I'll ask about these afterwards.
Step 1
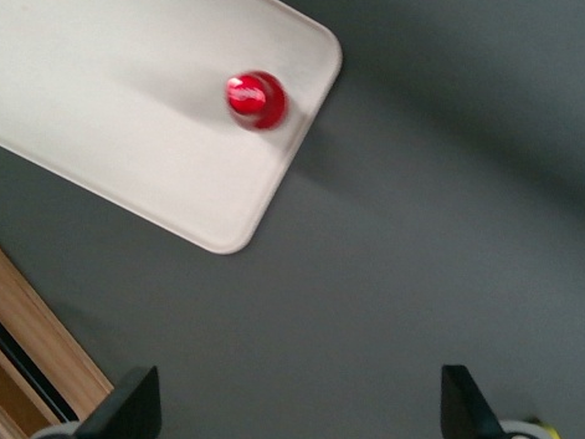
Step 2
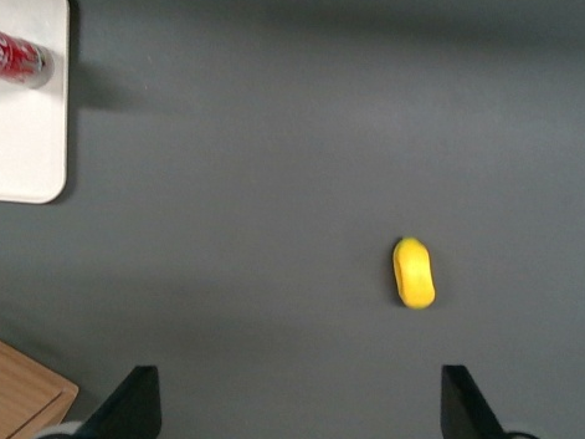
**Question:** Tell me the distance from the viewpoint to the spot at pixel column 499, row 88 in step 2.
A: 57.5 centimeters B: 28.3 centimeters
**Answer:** A

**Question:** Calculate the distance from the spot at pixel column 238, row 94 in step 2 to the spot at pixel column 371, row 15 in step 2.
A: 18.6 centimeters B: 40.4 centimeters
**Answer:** A

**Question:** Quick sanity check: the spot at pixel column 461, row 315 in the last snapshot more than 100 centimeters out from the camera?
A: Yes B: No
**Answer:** B

